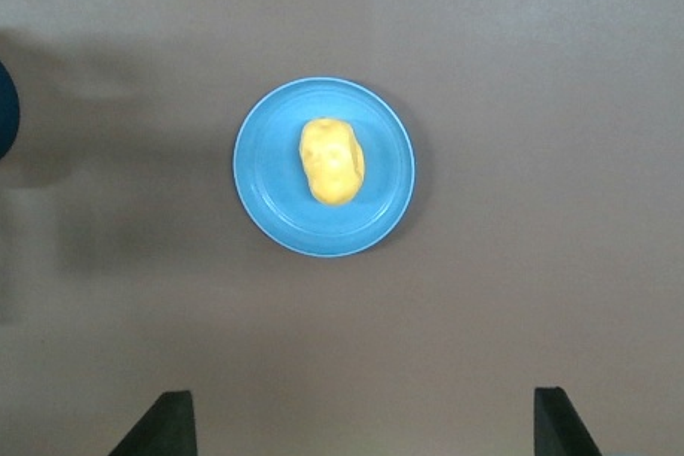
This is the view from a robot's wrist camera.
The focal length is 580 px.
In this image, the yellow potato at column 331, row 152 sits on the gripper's left.
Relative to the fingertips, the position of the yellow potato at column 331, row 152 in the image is higher.
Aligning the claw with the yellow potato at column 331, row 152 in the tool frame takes 2.3 in left and 1.8 in up.
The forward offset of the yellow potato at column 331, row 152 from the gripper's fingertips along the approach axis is 17.1 in.
